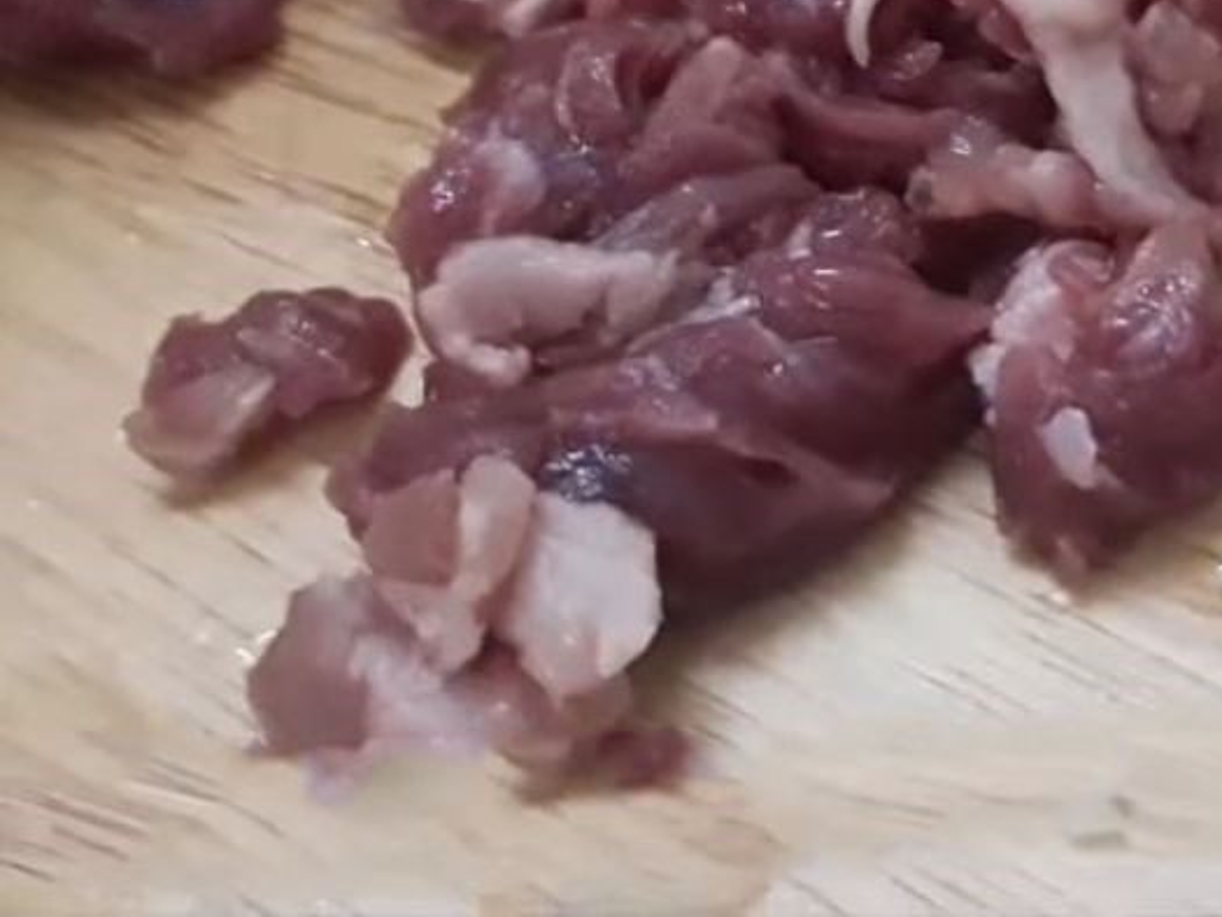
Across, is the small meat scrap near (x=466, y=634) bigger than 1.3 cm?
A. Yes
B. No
A.

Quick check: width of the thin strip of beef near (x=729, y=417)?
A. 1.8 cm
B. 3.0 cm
B.

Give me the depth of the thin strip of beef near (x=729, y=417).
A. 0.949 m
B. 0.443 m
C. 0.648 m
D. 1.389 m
B.

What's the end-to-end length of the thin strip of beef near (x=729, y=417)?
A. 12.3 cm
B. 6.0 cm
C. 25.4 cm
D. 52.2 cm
B.

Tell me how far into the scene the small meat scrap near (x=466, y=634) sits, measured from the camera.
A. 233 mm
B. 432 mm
B.

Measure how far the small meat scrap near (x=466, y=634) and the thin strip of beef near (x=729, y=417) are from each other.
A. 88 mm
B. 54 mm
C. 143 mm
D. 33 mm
D.

